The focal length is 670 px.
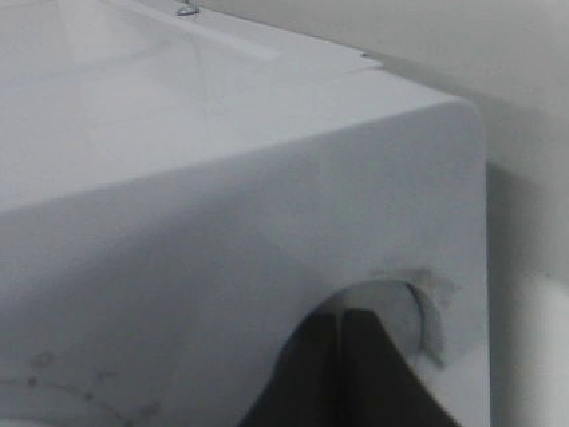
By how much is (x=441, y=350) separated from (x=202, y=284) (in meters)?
0.05

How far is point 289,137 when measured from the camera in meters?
0.11

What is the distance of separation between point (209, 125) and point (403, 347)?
0.174ft

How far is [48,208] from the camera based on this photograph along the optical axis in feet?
0.30

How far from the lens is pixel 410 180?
0.11m

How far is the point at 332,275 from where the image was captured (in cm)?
11.0

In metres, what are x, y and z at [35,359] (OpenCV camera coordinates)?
(-0.034, 0.020, 0.095)

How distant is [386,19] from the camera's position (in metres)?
0.17

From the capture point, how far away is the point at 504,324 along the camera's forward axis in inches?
5.99

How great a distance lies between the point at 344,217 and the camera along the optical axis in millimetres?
108

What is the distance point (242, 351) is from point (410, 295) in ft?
0.11

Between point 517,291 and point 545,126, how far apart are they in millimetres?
39

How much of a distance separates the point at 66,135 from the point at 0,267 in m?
0.03

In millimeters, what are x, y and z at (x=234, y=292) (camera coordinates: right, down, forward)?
(-8, 12, 104)

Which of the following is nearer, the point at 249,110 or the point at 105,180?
the point at 105,180

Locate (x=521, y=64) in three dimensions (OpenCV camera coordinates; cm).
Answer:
(4.6, -2.9, 12.9)

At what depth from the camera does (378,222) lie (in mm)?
111

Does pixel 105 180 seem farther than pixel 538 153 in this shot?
No

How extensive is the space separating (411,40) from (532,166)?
49mm

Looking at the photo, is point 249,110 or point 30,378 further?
point 249,110

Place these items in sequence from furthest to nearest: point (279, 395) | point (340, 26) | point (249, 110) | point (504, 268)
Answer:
point (340, 26)
point (504, 268)
point (249, 110)
point (279, 395)

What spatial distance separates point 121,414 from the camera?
0.10 m

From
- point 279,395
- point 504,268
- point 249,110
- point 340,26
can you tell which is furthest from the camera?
point 340,26
